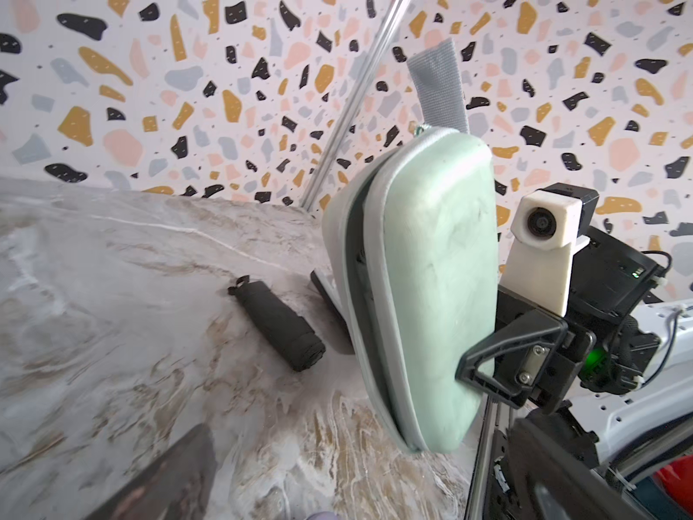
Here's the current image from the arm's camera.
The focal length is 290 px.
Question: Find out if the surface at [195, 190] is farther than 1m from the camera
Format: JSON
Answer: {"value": false}

